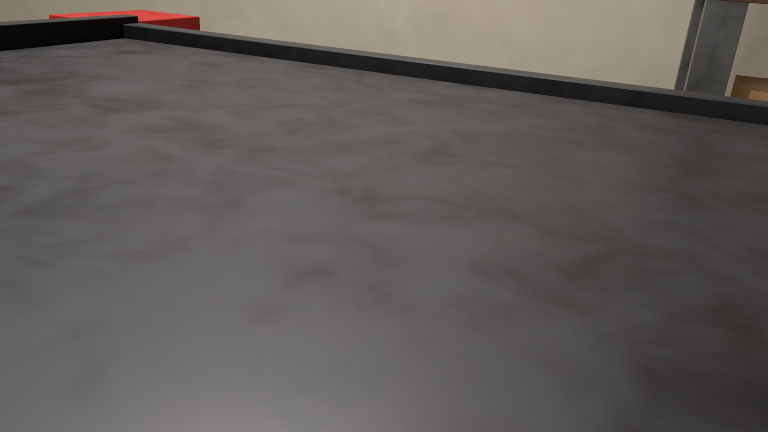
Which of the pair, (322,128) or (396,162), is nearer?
(396,162)

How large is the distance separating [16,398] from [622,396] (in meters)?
0.192

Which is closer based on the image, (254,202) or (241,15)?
(254,202)

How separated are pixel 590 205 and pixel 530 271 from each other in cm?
11.5

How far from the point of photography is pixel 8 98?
0.544 m

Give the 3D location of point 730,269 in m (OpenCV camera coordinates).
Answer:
(0.173, 0.027, 0.319)

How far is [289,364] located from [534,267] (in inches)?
5.42

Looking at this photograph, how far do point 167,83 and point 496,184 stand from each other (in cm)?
39.2

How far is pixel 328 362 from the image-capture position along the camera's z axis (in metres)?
0.221

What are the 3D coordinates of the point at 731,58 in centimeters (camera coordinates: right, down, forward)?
(93.6, -42.4, 172.2)

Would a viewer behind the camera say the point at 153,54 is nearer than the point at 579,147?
No

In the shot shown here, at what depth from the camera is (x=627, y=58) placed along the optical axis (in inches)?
118.88

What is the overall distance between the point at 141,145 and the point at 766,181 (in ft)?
1.483

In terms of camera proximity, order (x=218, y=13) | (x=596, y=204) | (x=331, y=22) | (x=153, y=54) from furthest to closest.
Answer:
(x=218, y=13)
(x=331, y=22)
(x=153, y=54)
(x=596, y=204)

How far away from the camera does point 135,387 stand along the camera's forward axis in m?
0.201

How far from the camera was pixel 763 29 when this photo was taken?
2784mm

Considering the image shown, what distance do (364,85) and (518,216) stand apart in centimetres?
39.5

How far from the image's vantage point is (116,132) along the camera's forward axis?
47.0 centimetres

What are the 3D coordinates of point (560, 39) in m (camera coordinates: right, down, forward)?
(0.856, -0.856, 3.102)

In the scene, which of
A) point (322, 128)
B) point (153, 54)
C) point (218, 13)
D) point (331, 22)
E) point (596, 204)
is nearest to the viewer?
point (596, 204)

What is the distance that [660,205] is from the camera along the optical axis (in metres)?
0.403

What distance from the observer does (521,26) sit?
314.8cm

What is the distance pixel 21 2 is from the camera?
13.989 feet
